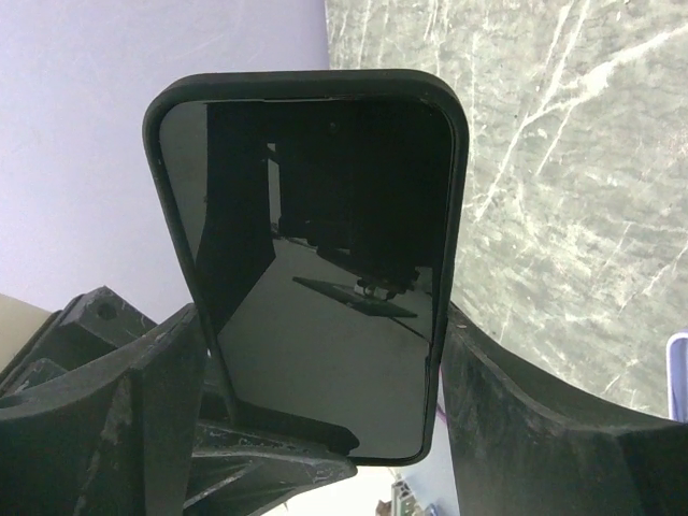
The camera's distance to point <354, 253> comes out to 11.9 cm.
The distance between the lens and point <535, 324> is 38.5 cm.
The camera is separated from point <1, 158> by 53.4 cm.
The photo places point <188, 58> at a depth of 56.2 cm.
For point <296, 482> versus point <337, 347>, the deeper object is point <296, 482>.
